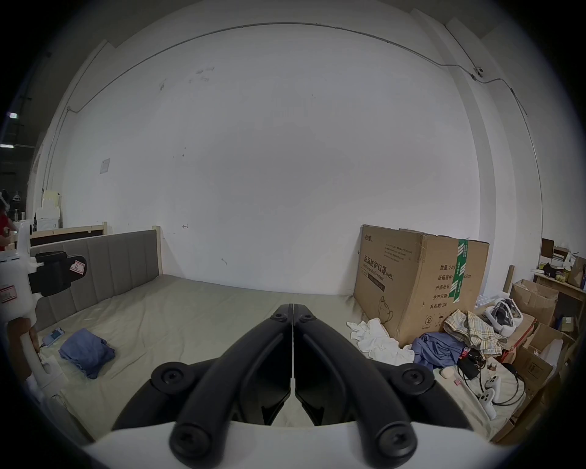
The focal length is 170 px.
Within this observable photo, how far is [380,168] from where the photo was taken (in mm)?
1065

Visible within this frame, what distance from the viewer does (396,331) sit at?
560 millimetres

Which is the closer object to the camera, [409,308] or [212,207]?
[409,308]

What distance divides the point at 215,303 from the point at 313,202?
85.5cm

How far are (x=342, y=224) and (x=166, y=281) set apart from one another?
4.301 ft

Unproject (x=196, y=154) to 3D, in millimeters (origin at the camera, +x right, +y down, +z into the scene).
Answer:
(-719, -607, 1082)

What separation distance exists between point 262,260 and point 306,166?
0.691m

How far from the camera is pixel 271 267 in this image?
3.769 feet

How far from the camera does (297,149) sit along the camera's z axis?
1.071 meters

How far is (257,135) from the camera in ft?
3.496

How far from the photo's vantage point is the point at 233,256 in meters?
1.149

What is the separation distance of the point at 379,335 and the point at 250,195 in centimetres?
107.3

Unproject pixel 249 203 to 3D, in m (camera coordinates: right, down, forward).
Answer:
(-0.284, -0.208, 1.114)

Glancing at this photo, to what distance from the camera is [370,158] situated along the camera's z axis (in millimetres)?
1061

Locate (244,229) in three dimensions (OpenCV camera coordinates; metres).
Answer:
(-0.321, -0.041, 1.130)

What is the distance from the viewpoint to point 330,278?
3.774 ft

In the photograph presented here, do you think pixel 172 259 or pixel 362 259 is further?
pixel 172 259

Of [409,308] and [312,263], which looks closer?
[409,308]

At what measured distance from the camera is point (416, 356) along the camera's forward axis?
428 mm

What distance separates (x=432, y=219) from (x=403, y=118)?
0.851m

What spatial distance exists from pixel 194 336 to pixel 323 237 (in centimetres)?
92.1
